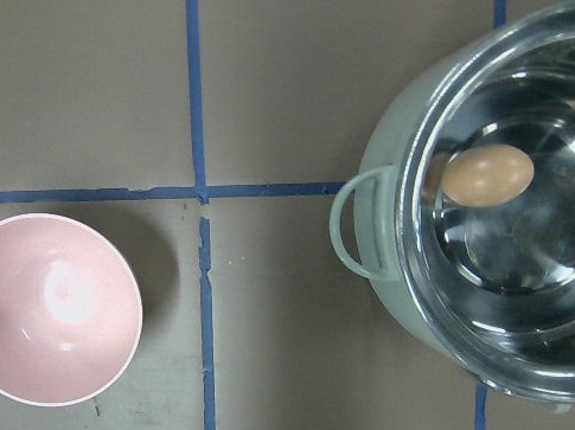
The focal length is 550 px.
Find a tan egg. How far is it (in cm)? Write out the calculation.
Pixel: (486, 177)
Opposite edges: (487, 145), (487, 205)
Size in pixels = 205 - 145 = 60 px
Real size ~ 4.1 cm
Depth = focal length * real size / size in pixels = 550 * 4.1 / 60 = 37.6 cm
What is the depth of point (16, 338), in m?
0.468
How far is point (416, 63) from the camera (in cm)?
44.0
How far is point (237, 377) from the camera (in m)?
0.487
